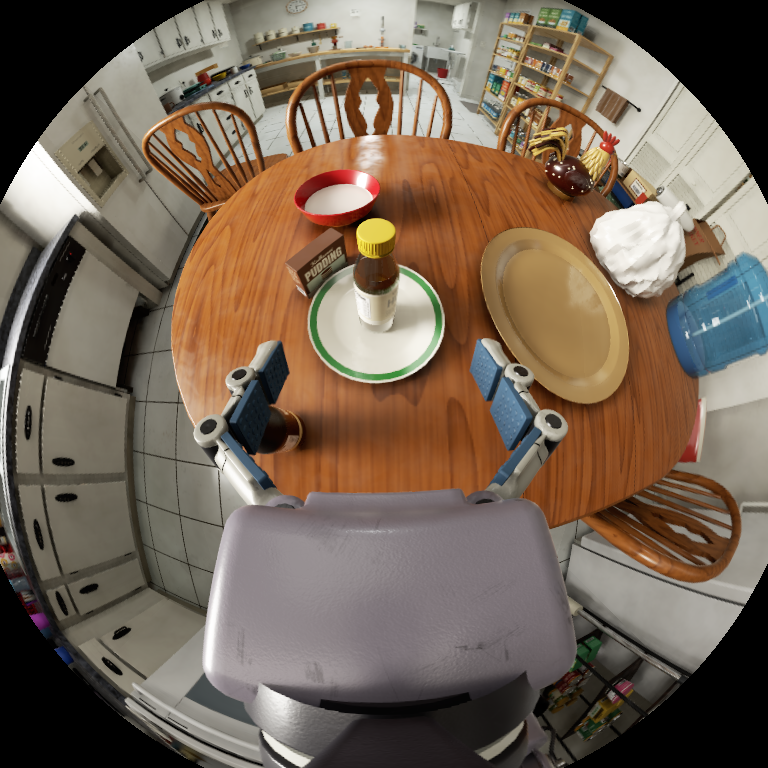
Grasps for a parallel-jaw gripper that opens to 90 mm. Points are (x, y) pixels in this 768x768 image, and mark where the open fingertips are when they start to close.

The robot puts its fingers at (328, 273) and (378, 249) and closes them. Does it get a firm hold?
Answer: No

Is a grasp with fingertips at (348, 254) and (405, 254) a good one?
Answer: Yes

